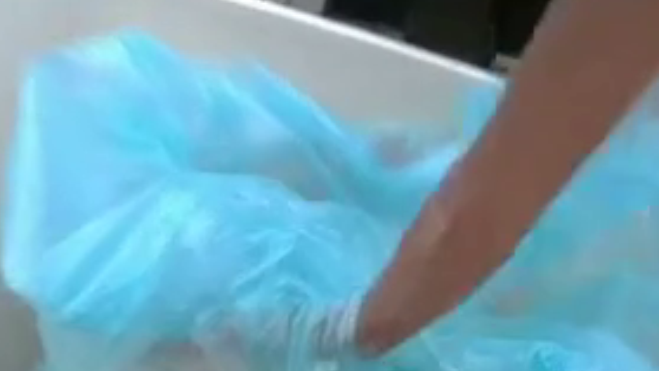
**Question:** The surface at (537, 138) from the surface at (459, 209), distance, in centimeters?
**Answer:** As the crow flies, the surface at (537, 138) to the surface at (459, 209) is 1.8 centimeters.

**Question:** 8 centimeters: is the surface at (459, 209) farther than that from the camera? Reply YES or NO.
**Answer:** YES.

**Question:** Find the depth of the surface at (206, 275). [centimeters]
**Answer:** The surface at (206, 275) is at a depth of 15.6 centimeters.

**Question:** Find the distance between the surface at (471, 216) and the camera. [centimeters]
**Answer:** Measured from the camera, the surface at (471, 216) is 12.7 centimeters away.

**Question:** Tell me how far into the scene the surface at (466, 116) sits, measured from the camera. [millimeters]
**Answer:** The camera is separated from the surface at (466, 116) by 283 millimeters.

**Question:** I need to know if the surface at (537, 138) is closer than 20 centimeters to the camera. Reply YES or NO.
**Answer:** YES.

